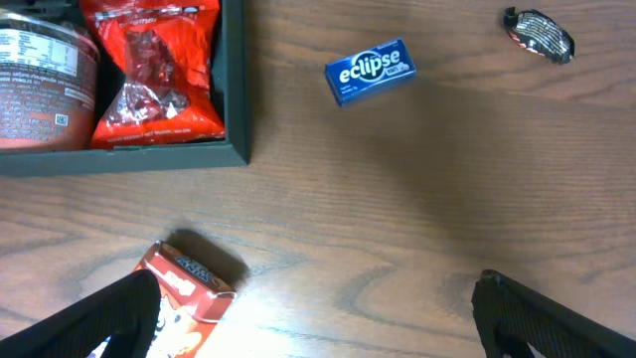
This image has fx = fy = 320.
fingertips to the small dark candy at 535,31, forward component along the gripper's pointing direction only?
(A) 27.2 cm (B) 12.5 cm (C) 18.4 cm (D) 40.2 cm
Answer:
A
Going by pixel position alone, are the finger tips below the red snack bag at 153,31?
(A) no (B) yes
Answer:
B
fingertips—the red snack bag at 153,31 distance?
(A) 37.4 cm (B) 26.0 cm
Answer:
B
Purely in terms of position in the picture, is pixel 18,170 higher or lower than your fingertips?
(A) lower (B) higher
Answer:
B
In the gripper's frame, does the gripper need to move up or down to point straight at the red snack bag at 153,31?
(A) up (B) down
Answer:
A
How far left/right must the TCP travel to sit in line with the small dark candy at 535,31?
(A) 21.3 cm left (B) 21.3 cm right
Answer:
B
